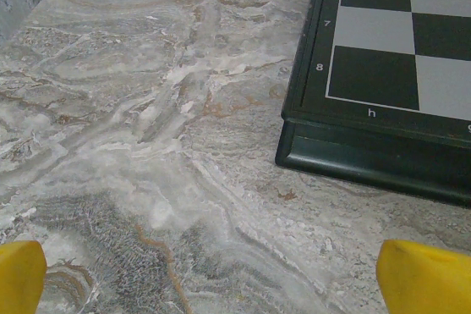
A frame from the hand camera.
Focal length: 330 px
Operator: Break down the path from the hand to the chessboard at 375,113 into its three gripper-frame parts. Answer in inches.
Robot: right by 3, up by 1, forward by 3
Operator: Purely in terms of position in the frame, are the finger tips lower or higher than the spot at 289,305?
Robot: higher
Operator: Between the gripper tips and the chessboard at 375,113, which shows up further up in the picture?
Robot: the chessboard at 375,113
